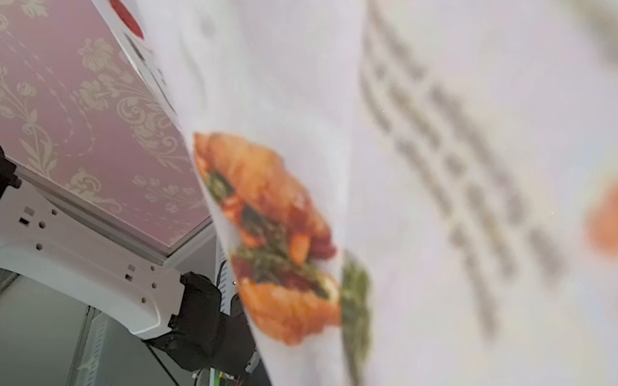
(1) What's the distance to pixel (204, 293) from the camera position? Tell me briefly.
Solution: Looks like 57.7 cm.
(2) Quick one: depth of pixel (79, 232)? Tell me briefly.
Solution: Pixel (79, 232) sits about 47.0 cm away.
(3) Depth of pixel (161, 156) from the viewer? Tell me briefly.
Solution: Estimated at 81.9 cm.
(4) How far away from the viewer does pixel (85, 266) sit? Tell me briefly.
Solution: Somewhere near 46.6 cm.
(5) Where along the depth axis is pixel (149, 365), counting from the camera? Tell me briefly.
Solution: Around 80.0 cm.
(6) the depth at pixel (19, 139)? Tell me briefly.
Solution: The depth is 78.4 cm.
